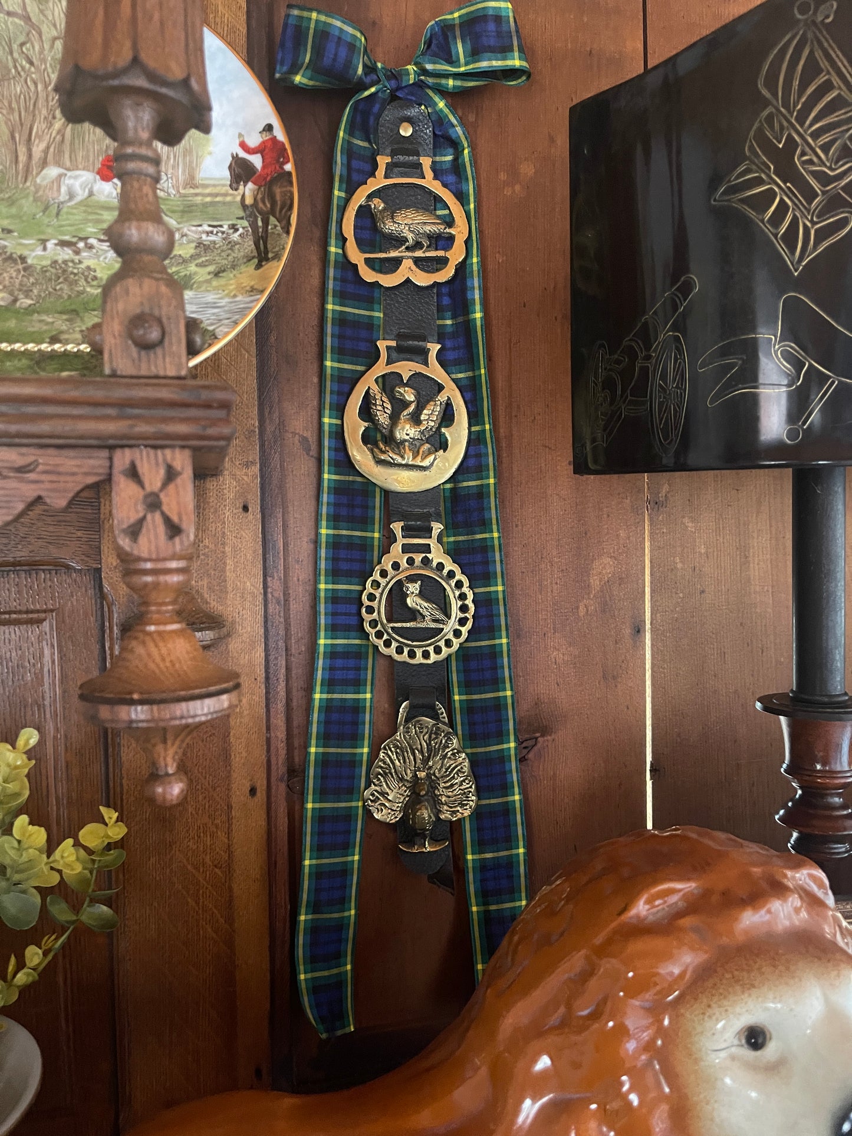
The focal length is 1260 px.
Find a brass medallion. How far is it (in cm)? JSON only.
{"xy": [421, 780], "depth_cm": 70.2}
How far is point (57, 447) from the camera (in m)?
0.454
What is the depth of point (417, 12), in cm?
69.9
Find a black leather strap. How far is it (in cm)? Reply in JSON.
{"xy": [413, 343], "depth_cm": 69.8}
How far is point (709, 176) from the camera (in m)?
0.568
